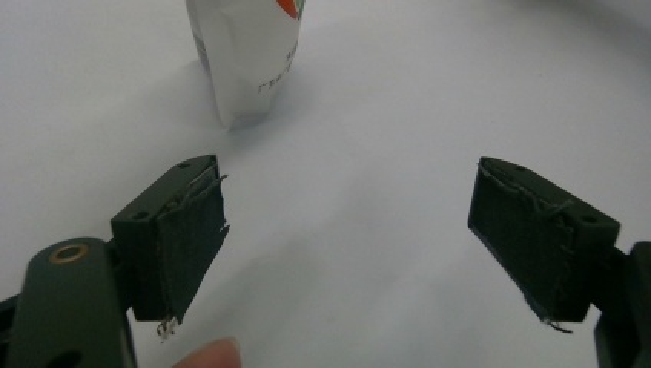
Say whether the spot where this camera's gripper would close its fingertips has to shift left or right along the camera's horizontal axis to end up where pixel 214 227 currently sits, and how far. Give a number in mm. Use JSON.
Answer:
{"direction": "left", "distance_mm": 42}

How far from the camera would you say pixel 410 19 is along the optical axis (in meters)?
0.258

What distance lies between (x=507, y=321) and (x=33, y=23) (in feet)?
0.957

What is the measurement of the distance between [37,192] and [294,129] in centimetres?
11.6

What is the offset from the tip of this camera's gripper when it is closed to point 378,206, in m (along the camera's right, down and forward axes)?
(0.016, 0.009, 0.050)

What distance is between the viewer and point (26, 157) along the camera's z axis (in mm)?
146

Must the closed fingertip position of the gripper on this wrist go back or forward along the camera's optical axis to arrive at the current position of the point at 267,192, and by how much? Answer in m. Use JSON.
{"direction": "forward", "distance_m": 0.044}

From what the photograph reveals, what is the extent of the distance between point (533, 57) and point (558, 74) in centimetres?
2.2

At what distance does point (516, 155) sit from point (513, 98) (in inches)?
2.07

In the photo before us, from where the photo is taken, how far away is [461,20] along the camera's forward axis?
10.64 inches

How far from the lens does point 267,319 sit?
0.126m

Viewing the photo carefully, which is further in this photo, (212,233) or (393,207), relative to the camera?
(393,207)

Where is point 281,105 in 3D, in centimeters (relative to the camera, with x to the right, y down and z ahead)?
(-2.5, -4.5, 18.7)

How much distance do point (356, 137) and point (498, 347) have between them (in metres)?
0.117

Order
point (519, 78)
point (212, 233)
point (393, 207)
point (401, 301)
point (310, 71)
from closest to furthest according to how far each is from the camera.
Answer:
point (212, 233)
point (401, 301)
point (393, 207)
point (310, 71)
point (519, 78)

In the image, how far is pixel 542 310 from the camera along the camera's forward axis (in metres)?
0.076

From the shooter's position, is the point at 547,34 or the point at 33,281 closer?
the point at 33,281

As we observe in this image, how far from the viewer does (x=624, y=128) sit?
22.9 cm

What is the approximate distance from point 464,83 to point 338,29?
95mm

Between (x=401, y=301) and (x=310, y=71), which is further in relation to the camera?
(x=310, y=71)

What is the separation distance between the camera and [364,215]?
0.158 m

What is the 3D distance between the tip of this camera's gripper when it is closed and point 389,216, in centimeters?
5.4

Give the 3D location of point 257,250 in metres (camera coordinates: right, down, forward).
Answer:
(-0.029, 0.028, 0.140)

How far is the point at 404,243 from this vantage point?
0.153 meters

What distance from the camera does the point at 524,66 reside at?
249 mm

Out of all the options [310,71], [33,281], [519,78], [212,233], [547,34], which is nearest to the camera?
[33,281]

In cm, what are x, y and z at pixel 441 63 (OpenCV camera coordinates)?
(8.2, -8.5, 23.4)
